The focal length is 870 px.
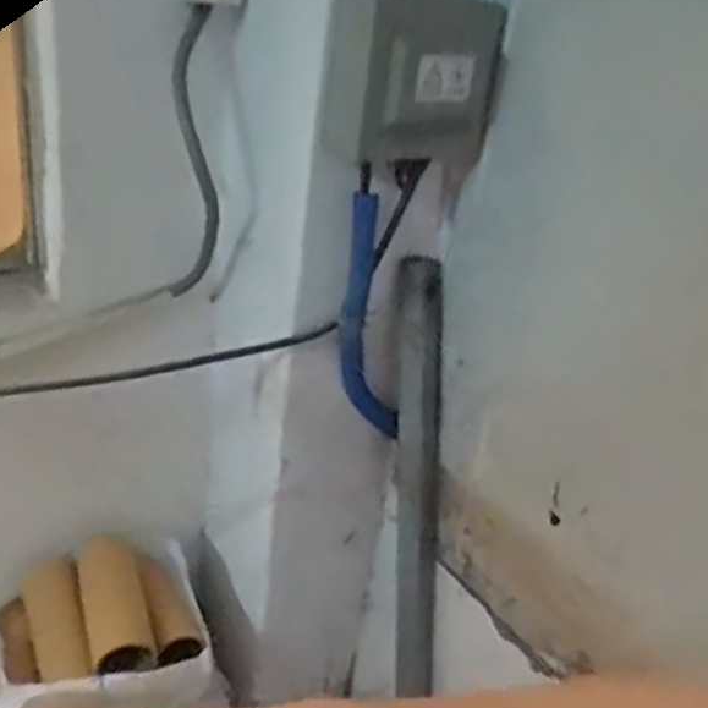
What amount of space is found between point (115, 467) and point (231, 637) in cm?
36.5

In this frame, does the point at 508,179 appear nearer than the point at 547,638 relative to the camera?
Yes

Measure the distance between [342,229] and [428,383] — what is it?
25.2 cm

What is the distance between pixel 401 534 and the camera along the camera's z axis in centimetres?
132.9

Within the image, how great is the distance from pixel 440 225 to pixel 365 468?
1.230 ft

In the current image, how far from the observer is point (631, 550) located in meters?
1.041

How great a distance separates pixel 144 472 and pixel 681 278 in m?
0.851

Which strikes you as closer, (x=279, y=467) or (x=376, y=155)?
(x=376, y=155)

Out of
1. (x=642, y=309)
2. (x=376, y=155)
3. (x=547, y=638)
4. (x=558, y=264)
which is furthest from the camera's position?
(x=547, y=638)

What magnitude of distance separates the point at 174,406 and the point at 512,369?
495 mm

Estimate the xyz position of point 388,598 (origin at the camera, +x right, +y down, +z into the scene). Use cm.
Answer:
(5.5, 38.9, 137.5)

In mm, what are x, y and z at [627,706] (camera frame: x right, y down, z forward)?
(103, 133, 328)

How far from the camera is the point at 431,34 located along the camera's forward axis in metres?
0.962

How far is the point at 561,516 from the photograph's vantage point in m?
1.102

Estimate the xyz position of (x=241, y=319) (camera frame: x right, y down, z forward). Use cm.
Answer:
(-16.5, -5.0, 127.2)

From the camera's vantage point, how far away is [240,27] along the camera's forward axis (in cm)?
113.4

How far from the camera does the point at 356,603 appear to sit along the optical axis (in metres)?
1.413

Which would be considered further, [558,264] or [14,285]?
[14,285]

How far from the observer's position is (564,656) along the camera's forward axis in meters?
1.145

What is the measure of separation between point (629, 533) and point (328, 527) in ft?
1.573

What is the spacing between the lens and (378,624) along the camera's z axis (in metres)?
1.393

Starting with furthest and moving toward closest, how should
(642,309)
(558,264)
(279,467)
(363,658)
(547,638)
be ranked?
(363,658), (279,467), (547,638), (558,264), (642,309)

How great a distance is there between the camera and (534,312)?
3.342ft
